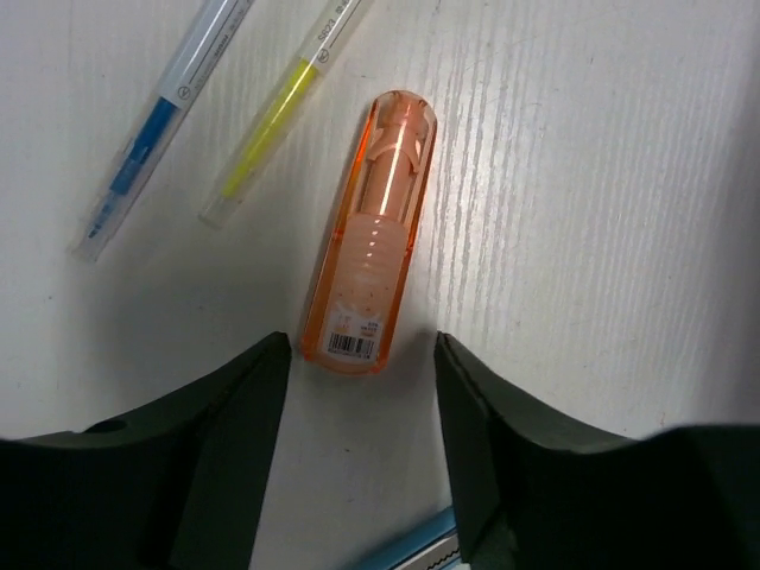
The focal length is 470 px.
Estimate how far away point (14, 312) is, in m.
0.142
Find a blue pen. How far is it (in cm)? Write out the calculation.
Position in the image: (188, 70)
Opposite edges: (142, 115), (173, 133)
Size in the image = sqrt((173 - 142)**2 + (133 - 115)**2) = 36 px
Real size ~ 1.1 cm
Depth = focal length * real size / size in the image = 470 * 1.1 / 36 = 14.4 cm
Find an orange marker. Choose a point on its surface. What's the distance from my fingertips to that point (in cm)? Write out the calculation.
Where the fingertips would meet: pixel (360, 343), depth ~ 14.9 cm
Orange marker: pixel (347, 339), depth ~ 13.9 cm
Forward = object depth - fingertip depth = 13.9 - 14.9 = -1.0 cm
Right of the fingertips ~ -0.4 cm
Down from the fingertips ~ -0.3 cm
Distance = sqrt(forward**2 + right**2 + down**2) = sqrt((-1.0)**2 + (-0.4)**2 + (-0.3)**2) = 1.1 cm
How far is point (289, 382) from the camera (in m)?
0.153
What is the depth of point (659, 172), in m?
0.151
